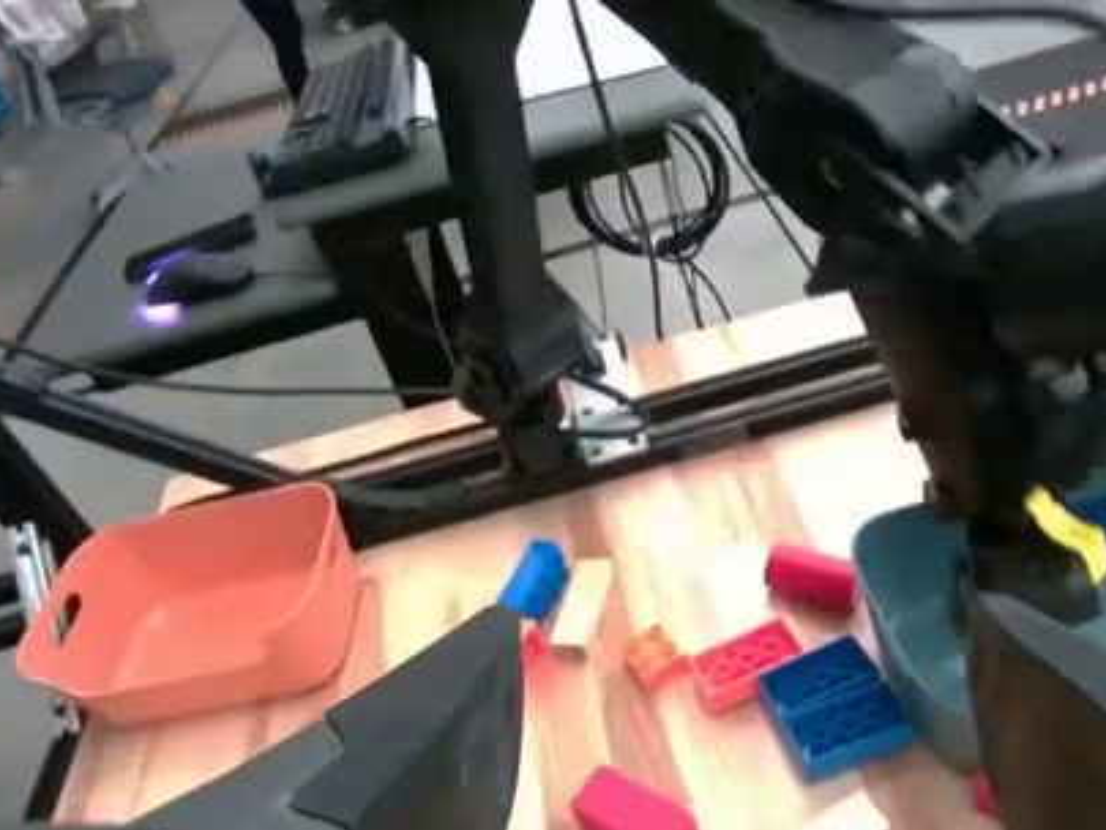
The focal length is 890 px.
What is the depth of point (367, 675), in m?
0.62
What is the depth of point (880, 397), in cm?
72.1
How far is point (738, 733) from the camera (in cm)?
52.2
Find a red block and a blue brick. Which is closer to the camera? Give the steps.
Red block: at (643, 823), depth ≈ 46.1 cm
Blue brick: at (831, 670), depth ≈ 52.0 cm
Comparison: 46.1 < 52.0
Answer: red block
